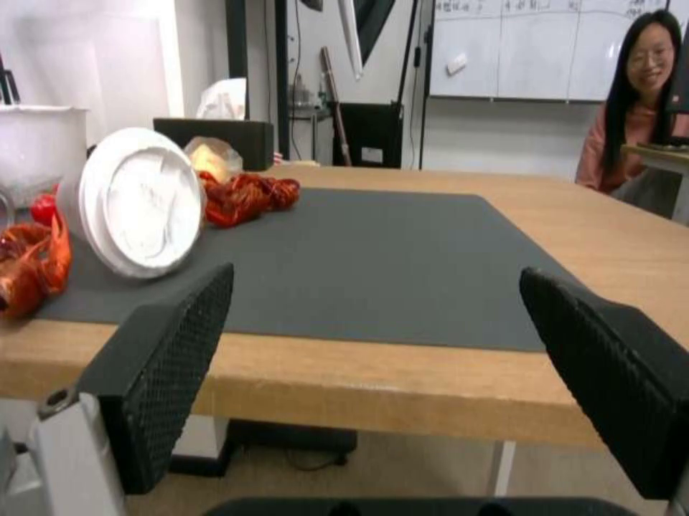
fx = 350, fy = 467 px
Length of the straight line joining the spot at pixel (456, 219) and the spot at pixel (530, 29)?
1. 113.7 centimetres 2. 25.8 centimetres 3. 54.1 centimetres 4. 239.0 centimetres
4
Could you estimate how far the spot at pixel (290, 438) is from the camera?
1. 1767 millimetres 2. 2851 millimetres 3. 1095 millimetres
3
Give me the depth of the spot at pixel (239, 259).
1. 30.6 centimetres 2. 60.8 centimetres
1
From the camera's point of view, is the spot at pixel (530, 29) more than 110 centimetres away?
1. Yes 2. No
1
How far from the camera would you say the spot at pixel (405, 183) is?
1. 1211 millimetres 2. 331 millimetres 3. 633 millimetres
3
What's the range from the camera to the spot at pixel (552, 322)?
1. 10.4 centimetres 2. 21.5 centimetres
1
